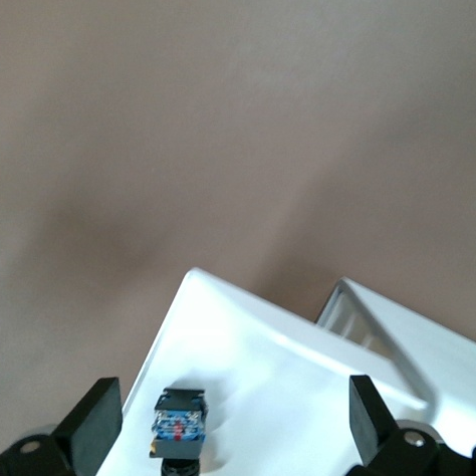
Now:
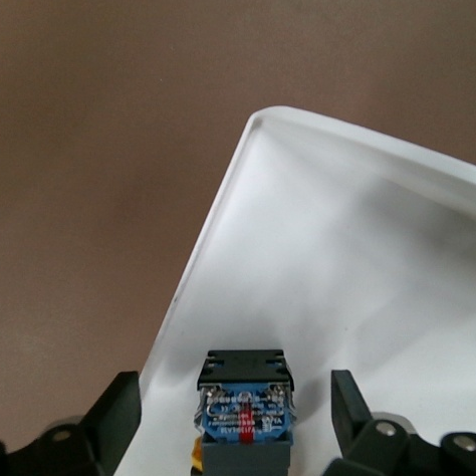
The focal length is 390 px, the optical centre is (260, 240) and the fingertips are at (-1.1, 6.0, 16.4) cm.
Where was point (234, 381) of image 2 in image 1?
[172, 409]
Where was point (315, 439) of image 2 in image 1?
[223, 439]
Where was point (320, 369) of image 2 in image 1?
[225, 401]
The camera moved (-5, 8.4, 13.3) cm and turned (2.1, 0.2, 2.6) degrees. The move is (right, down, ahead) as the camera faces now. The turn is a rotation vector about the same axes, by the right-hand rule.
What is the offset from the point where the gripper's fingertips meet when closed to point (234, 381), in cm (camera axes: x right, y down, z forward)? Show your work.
Same point in image 1: (172, 409)
Lens distortion: small
Without the rotation = (172, 409) rotated by (-2.1, -0.2, -2.6) degrees = (177, 430)
Parallax in x = 177 - 234 = -57 px
Pixels from centre = 177 - 260 = -83 px
Depth = (focal length * move right - pixels from centre * move ahead) / parallax = (390 * (-5) - (-83) * 13.3) / (-57) = (-1950 - (-1103.9)) / (-57) = -846.1 / (-57) = 14.8 cm
Right of the camera = (x - centre x) * depth / focal length = (234 - 260) * 14.8 / 390 = -1.0 cm
Down from the camera = (y - centre y) * depth / focal length = (381 - 240) * 14.8 / 390 = 5.4 cm
From the fingertips = (right, down, depth) - fingertips = (-1.0, 5.4, 14.8) - (-1.1, 6.0, 16.4) = (0.1, -0.6, -1.6) cm
If I closed now, would that point be between the fingertips? yes
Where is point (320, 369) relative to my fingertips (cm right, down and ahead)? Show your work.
Same point in image 1: (225, 401)
Lens distortion: small
Without the rotation = (225, 401) rotated by (-2.1, -0.2, -2.6) degrees = (231, 420)
Parallax in x = 231 - 320 = -89 px
Pixels from centre = 231 - 260 = -29 px
Depth = (focal length * move right - pixels from centre * move ahead) / parallax = (390 * (-5) - (-29) * 13.3) / (-89) = (-1950 - (-385.7)) / (-89) = -1564.3 / (-89) = 17.6 cm
Right of the camera = (x - centre x) * depth / focal length = (320 - 260) * 17.6 / 390 = 2.7 cm
Down from the camera = (y - centre y) * depth / focal length = (369 - 240) * 17.6 / 390 = 5.8 cm
From the fingertips = (right, down, depth) - fingertips = (2.7, 5.8, 17.6) - (-1.1, 6.0, 16.4) = (3.8, -0.2, 1.2) cm
If I closed now, would that point be between the fingertips? maybe
